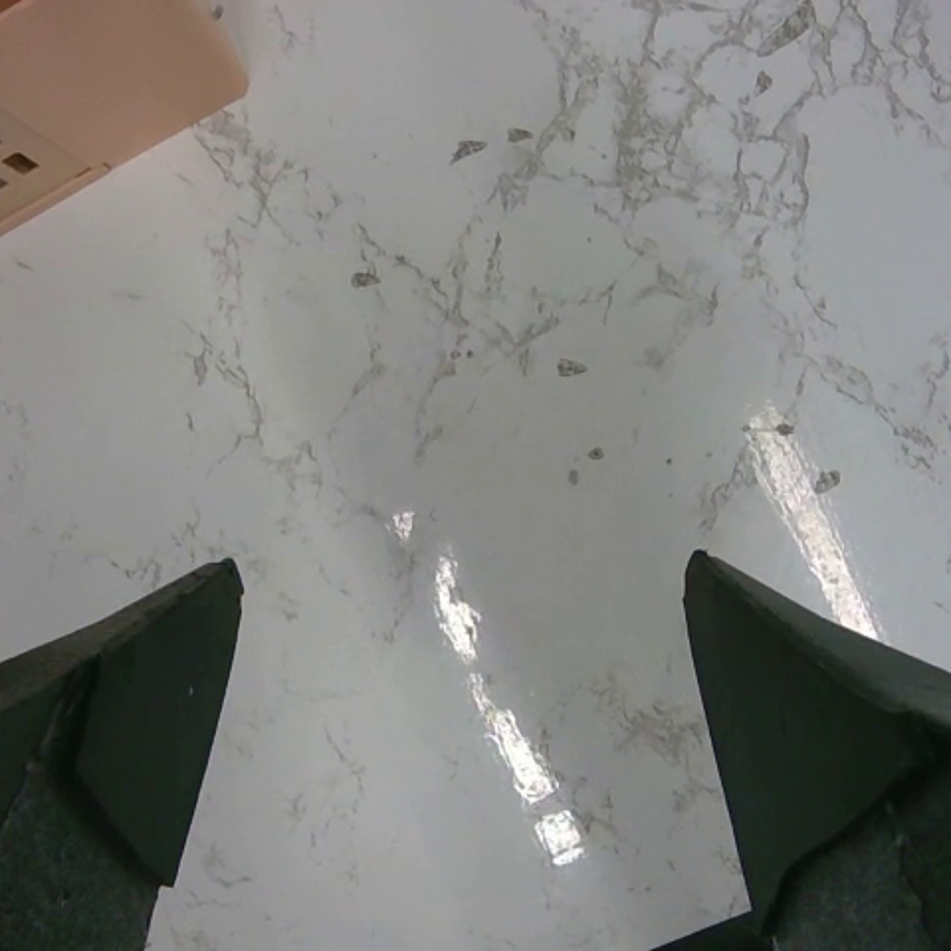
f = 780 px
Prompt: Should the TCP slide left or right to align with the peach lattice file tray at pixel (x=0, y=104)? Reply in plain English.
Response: Confirmed: left.

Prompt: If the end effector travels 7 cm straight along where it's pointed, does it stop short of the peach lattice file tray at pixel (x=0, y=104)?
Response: Yes

